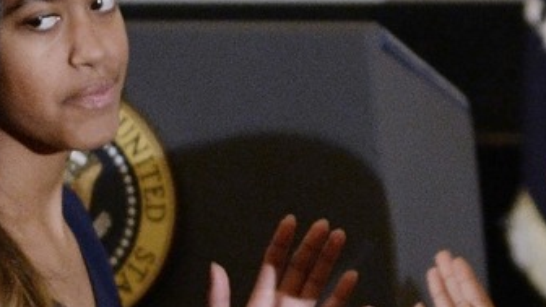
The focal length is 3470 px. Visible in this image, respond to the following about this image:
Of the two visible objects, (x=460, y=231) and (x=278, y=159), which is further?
(x=460, y=231)

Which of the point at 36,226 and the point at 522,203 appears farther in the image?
the point at 522,203

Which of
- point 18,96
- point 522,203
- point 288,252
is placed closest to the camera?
point 18,96

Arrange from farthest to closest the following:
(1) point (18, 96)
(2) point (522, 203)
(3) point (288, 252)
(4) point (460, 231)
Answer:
1. (2) point (522, 203)
2. (4) point (460, 231)
3. (3) point (288, 252)
4. (1) point (18, 96)

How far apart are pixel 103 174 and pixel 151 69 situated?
0.46ft

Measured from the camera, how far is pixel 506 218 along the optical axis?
6878mm

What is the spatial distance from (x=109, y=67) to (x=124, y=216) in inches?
29.8

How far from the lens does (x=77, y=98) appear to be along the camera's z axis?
3.41 m

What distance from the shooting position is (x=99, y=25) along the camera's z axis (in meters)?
3.42

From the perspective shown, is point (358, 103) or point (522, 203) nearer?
point (358, 103)

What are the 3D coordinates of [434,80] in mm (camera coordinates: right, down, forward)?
(227, -103, 4871)

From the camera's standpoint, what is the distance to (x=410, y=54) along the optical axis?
4.54 meters

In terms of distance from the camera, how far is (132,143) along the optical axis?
4174 millimetres

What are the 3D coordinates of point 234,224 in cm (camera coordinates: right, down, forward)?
(-5, 9, 414)

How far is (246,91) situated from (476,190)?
116cm

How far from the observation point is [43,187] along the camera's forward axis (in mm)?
3545

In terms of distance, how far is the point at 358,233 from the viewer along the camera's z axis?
409 cm

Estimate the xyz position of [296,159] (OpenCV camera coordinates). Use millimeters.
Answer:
(28, 8, 4113)

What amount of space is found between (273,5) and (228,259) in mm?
3118

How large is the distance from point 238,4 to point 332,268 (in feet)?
10.9

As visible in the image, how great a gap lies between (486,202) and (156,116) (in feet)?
9.82

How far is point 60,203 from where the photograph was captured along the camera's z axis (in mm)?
3709

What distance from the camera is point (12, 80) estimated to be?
10.9 feet
